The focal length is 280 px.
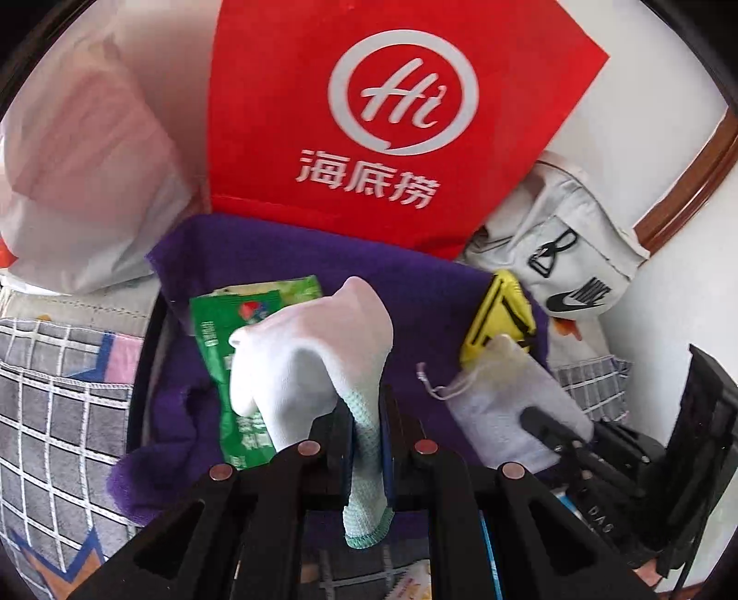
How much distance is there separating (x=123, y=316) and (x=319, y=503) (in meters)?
0.20

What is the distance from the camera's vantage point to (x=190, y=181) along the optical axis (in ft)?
0.58

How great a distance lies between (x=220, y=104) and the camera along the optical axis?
113mm

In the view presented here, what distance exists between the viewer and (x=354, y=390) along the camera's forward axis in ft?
0.31

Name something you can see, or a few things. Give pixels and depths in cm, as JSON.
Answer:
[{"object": "white sock", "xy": [314, 360], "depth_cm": 9.5}, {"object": "green packet", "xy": [226, 360], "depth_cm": 14.4}, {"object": "purple towel", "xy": [415, 296], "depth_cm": 24.3}]

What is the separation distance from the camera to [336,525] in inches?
5.77

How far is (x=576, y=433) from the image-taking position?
13.8 centimetres

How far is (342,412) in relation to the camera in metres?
0.10

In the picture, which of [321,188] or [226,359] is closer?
[226,359]

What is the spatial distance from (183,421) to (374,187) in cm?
19.4

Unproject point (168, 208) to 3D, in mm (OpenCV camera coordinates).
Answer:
(-146, -83, 162)

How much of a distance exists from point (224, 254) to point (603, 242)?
0.38 meters

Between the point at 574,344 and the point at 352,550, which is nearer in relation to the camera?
the point at 352,550

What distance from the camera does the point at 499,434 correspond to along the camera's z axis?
0.18 metres

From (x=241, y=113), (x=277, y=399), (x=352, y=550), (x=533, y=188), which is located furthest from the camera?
(x=533, y=188)

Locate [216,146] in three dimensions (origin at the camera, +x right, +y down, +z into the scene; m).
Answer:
(-0.096, -0.113, 0.140)

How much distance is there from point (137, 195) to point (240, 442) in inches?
6.69

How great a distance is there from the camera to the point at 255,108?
4.74 inches
